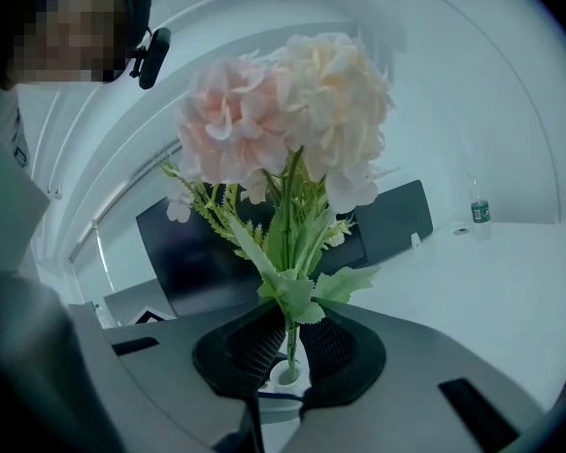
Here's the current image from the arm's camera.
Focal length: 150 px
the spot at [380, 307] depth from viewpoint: 0.294 metres
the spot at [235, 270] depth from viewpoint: 0.354 metres
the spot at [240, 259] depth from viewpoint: 0.349 metres
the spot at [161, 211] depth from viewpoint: 0.344 metres
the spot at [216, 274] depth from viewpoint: 0.357 metres
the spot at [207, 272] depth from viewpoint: 0.357 metres
